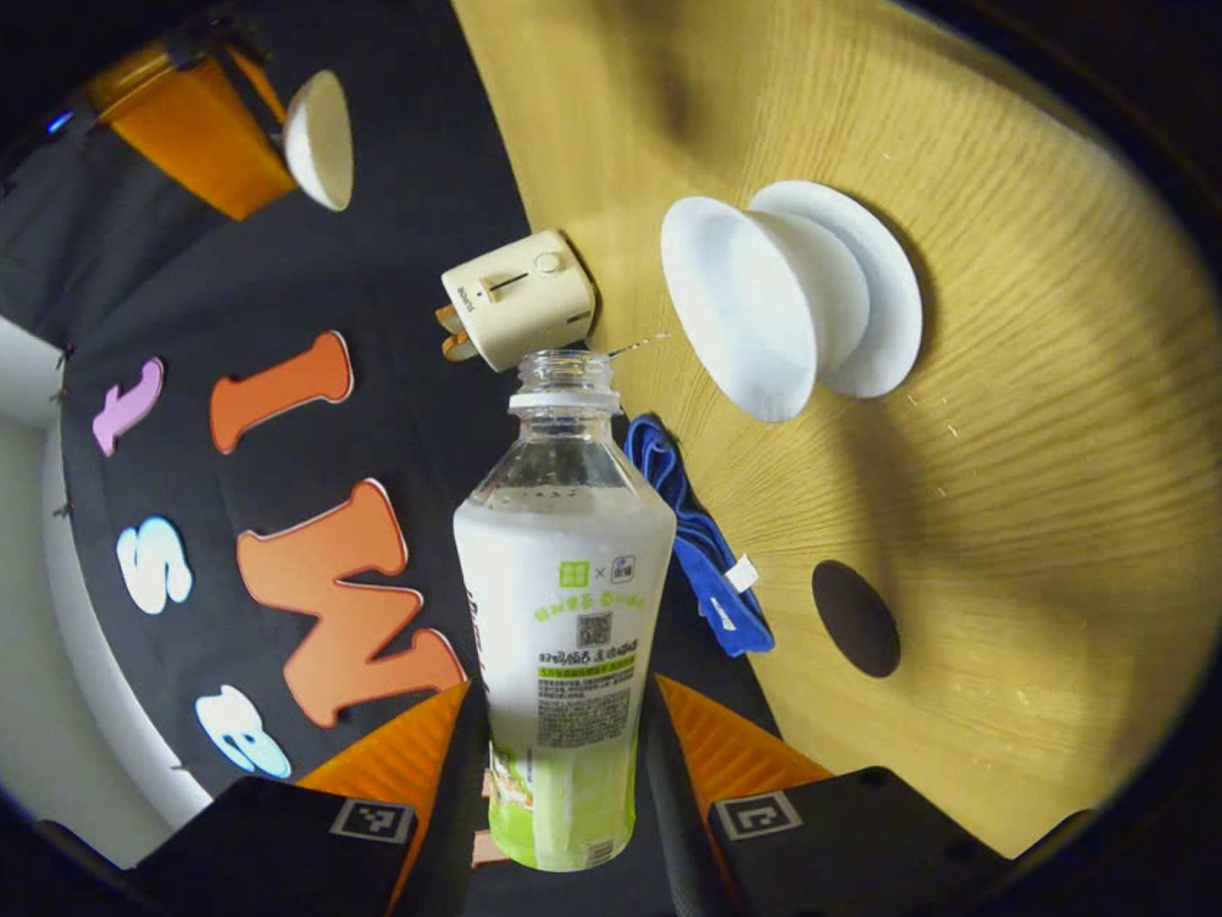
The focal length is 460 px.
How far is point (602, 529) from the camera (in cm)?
9.5
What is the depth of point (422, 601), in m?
0.585
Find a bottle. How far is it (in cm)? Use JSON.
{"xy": [566, 524], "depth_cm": 9.5}
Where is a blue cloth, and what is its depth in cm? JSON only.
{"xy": [701, 550], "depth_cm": 49.0}
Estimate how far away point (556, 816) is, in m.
0.110
